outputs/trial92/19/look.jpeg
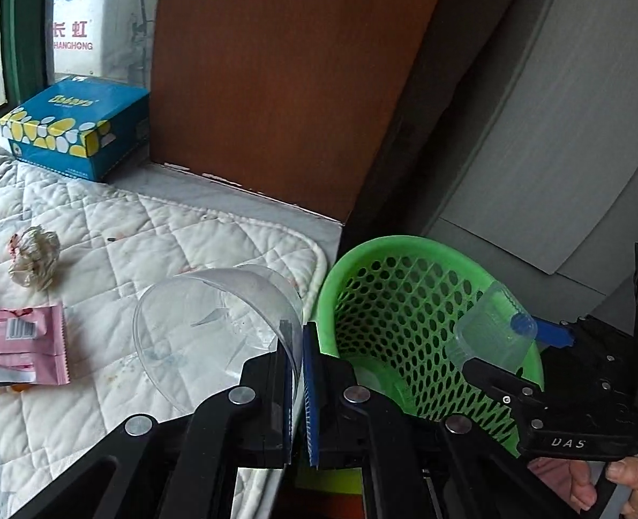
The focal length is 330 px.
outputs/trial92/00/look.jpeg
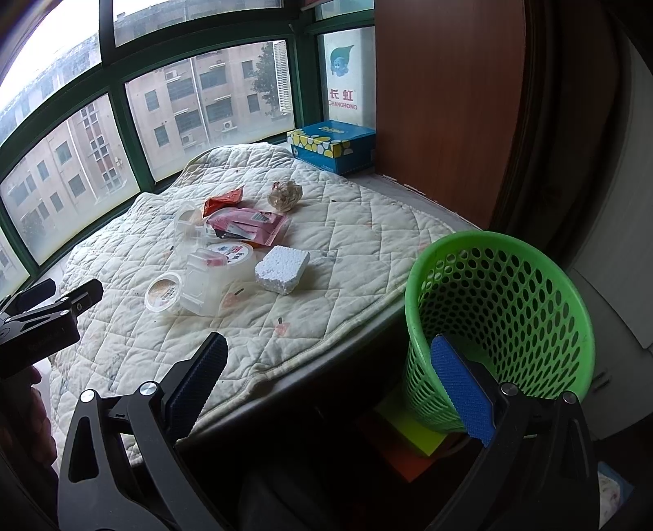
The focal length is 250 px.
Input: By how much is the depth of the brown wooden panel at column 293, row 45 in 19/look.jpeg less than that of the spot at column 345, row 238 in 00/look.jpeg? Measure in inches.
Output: 4.0
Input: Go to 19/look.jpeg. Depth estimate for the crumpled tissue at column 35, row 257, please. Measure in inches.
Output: 8.9
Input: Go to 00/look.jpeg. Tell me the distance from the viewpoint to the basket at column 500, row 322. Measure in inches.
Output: 13.9
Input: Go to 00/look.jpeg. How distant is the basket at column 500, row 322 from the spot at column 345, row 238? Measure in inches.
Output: 12.0
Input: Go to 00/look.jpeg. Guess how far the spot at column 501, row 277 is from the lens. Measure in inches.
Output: 12.6
